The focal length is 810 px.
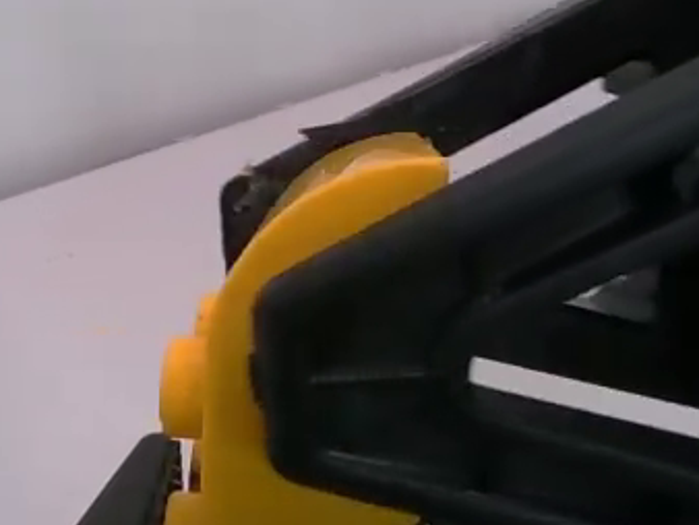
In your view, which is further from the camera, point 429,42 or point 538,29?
point 429,42

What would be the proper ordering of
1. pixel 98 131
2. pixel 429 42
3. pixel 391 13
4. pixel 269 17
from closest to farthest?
pixel 98 131, pixel 269 17, pixel 391 13, pixel 429 42

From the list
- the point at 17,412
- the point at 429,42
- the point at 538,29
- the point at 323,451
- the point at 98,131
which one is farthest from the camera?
the point at 429,42

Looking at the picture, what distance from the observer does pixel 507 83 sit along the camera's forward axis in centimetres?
10.4

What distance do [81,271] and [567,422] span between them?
35.2 centimetres

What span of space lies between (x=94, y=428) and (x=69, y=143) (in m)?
0.194

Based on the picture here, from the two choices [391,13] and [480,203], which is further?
[391,13]

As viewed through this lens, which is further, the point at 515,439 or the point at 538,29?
the point at 538,29

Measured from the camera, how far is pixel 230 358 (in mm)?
68

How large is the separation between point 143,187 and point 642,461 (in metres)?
0.407

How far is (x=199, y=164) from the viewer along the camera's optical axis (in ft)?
1.531

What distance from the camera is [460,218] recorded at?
59 mm

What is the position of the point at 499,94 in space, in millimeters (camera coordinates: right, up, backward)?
(19, 22, -104)

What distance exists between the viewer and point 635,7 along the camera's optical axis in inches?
4.17

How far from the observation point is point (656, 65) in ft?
0.361

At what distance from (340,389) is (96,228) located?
377 millimetres

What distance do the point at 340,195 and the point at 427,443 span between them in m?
0.021

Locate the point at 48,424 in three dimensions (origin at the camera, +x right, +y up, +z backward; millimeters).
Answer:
(-120, -64, -319)

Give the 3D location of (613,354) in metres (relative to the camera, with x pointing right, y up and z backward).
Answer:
(0.035, -0.012, -0.114)

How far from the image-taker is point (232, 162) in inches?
18.63

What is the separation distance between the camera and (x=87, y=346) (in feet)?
1.153

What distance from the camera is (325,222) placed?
6.8 centimetres
